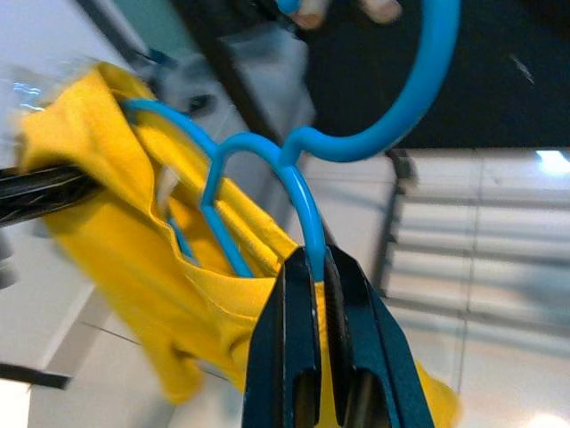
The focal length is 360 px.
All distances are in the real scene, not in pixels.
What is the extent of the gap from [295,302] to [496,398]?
2.248ft

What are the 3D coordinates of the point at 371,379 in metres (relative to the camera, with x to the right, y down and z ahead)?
(0.017, 0.032, 0.067)

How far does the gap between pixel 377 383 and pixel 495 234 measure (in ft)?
2.508

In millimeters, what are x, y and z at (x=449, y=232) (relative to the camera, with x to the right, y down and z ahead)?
(348, 46, 751)

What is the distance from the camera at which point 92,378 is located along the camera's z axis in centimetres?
91.3

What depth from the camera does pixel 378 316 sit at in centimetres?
7.9

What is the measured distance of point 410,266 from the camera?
0.754 m

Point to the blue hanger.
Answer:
(308, 228)

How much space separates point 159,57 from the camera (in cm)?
87.4

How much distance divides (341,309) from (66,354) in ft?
3.702

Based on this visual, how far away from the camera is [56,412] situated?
90.4cm

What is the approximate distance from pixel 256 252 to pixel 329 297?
0.162ft

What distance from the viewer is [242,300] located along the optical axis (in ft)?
0.393

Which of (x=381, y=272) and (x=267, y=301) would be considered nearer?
(x=267, y=301)

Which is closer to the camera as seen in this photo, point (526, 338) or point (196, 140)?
point (196, 140)

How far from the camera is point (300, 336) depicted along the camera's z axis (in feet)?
0.235

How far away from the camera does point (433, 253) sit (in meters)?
0.748

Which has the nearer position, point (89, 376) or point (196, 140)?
point (196, 140)
